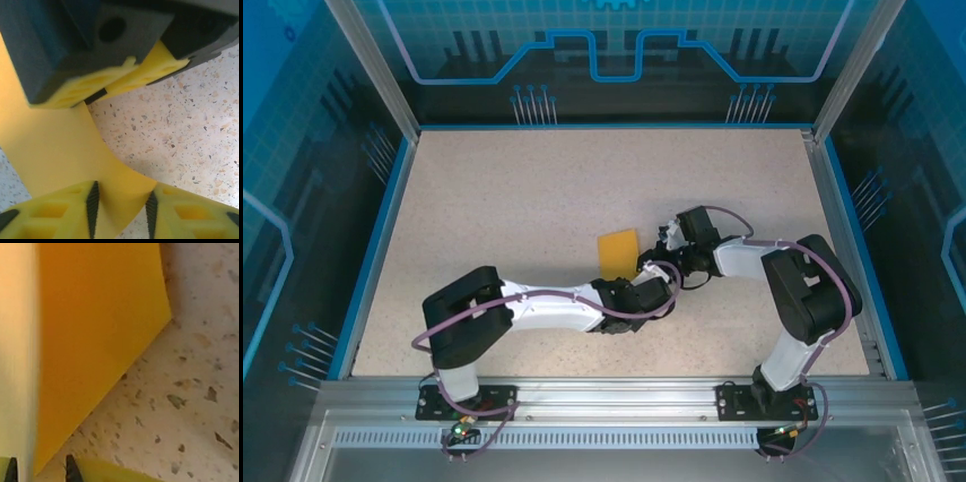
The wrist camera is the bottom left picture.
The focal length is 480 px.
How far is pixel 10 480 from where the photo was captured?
0.08m

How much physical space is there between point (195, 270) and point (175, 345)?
0.02 m

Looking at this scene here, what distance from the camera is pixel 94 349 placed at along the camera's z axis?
97mm

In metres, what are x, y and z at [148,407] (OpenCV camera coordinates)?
(0.006, 0.010, 0.115)

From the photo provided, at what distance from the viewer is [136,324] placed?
0.317 ft

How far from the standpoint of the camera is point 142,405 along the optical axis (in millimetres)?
116

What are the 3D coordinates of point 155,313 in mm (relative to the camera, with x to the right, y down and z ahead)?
(7, -10, 96)

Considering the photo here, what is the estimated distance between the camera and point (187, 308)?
0.310ft

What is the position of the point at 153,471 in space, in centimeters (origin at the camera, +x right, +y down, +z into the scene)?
(0.8, 2.6, 12.3)

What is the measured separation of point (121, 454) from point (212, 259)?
63 millimetres

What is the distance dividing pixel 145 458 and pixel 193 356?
0.117 ft

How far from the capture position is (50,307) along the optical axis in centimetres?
9.0

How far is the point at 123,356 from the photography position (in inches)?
3.97

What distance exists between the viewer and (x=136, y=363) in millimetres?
112

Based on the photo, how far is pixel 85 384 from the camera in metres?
0.10
